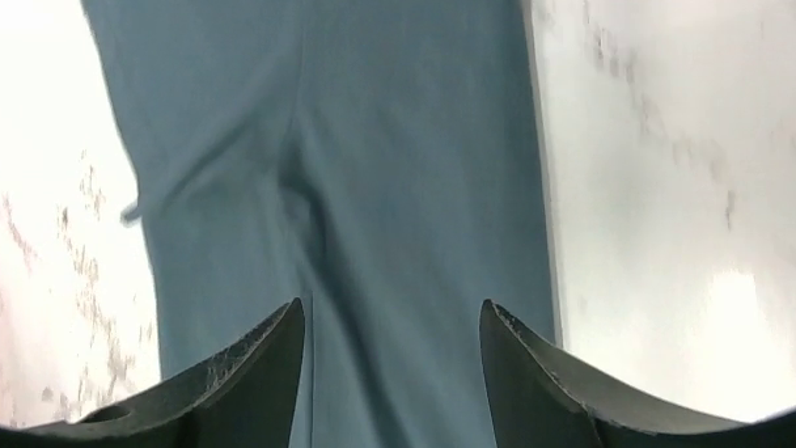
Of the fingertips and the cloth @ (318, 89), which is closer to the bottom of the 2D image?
the fingertips
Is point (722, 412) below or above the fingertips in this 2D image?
below
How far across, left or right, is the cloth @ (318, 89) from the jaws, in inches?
left 1.4 inches
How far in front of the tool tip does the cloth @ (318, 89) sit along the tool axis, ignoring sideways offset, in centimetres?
13.8 centimetres
